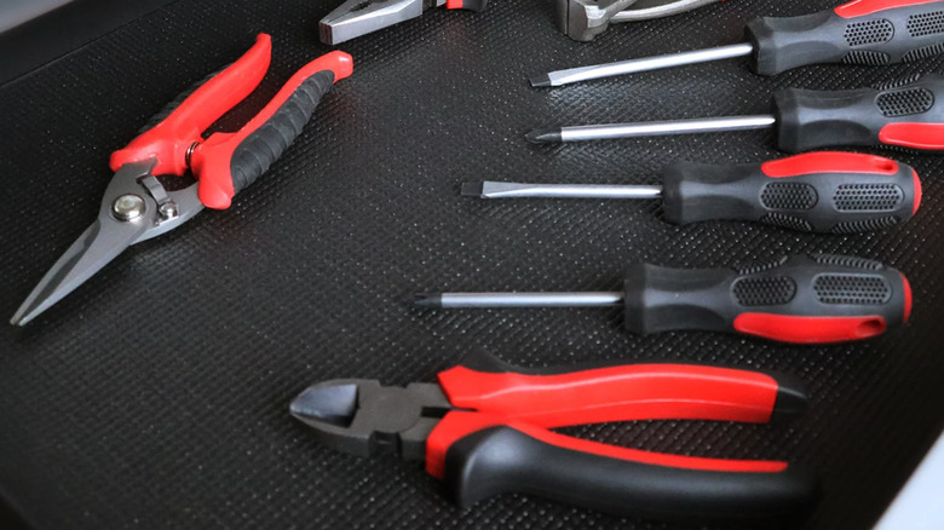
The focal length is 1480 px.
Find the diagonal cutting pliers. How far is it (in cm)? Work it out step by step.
Location: (556, 465)
Edges: (291, 410), (813, 476)
Span in pixels = sqrt((813 - 291)^2 + (476 - 410)^2) = 526 px
Real span: about 17.5 cm
Depth = focal length * real span / span in pixels = 1480 * 17.5 / 526 = 49.2 cm
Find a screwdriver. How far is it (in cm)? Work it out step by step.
Location: (737, 298)
Edges: (414, 301), (908, 298)
Span in pixels = sqrt((908 - 414)^2 + (301 - 298)^2) = 494 px
Real span: about 17.5 cm
Depth = focal length * real span / span in pixels = 1480 * 17.5 / 494 = 52.4 cm
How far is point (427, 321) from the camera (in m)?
0.548
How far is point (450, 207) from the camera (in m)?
0.585
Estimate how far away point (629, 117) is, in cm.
61.7
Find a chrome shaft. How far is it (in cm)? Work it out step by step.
Location: (644, 64)
Edges: (537, 84), (753, 47)
Span in pixels = sqrt((753 - 537)^2 + (84 - 47)^2) = 219 px
Real span: about 9.2 cm
Depth = focal length * real span / span in pixels = 1480 * 9.2 / 219 = 62.2 cm
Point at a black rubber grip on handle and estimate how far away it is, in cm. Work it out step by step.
Location: (619, 480)
Edges: (448, 462), (811, 502)
Span in pixels = sqrt((811 - 448)^2 + (502 - 462)^2) = 365 px
Real span: about 11.8 cm
Depth = focal length * real span / span in pixels = 1480 * 11.8 / 365 = 47.8 cm
